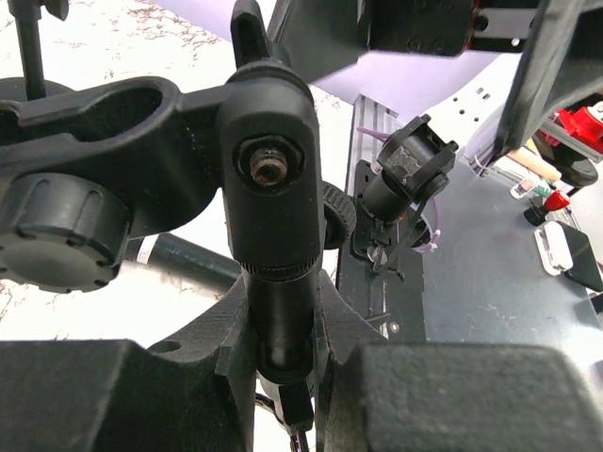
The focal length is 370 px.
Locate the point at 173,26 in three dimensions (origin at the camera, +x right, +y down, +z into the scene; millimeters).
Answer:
(-219, -341, 612)

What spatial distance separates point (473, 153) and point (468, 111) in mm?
387

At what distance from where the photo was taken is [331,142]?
61.1 centimetres

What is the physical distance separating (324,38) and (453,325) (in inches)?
17.68

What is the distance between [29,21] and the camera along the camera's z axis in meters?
0.309

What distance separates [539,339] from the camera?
0.539 metres

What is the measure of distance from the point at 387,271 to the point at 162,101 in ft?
1.486

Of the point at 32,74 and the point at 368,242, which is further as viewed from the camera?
the point at 368,242

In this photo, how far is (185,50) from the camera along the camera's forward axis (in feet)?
1.925

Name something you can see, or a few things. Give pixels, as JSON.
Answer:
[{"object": "empty clip holder", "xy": [113, 132]}]

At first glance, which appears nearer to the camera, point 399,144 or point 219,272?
point 219,272

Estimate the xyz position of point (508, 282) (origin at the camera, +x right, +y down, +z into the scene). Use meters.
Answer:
(0.329, 0.083, 0.592)

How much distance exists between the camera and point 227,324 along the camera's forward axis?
0.089 m

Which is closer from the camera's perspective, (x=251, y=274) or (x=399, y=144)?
(x=251, y=274)

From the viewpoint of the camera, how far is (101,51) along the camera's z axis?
0.500m

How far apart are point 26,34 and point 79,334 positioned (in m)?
0.263

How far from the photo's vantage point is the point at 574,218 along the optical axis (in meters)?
0.853

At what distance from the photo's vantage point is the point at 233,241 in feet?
0.237
